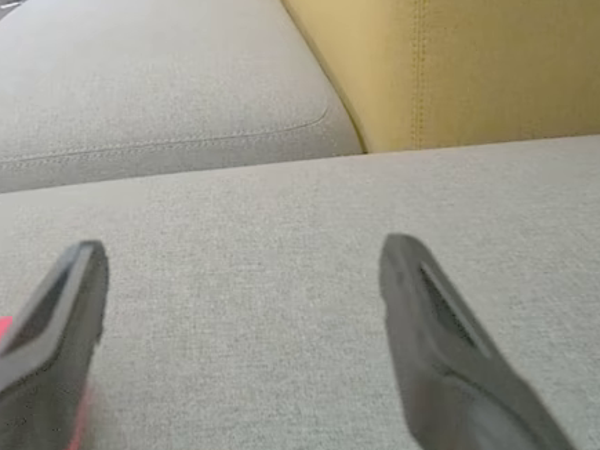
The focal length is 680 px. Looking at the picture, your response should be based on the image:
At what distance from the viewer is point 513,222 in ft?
1.230

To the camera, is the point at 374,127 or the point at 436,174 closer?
the point at 436,174

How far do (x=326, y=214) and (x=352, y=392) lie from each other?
0.144 m

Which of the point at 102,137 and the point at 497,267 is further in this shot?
the point at 102,137

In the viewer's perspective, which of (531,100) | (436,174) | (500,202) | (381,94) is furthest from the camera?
(381,94)

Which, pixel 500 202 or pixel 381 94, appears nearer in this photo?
pixel 500 202

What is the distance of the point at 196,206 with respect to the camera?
40.7 centimetres

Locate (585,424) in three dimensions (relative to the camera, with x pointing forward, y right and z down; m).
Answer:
(0.247, 0.098, 0.069)

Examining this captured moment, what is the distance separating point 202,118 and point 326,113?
129mm

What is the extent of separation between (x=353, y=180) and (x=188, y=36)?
528 millimetres

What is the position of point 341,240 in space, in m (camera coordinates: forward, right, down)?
(0.358, 0.021, 0.008)

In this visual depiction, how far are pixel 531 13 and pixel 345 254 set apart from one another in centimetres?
33.2

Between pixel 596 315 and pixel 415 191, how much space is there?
0.144 metres

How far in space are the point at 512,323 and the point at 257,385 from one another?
0.111 m

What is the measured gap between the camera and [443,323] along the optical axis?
92 mm

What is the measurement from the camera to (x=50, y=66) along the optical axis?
782 millimetres

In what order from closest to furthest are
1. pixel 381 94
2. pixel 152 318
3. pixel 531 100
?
1. pixel 152 318
2. pixel 531 100
3. pixel 381 94

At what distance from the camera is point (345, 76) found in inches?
30.34

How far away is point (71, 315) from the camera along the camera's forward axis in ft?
0.299

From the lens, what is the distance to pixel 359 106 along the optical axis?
2.367 ft

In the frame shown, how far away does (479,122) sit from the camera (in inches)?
24.06

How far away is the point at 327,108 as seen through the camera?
71.0cm

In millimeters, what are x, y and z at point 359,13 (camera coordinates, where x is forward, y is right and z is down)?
(684, 58, -212)
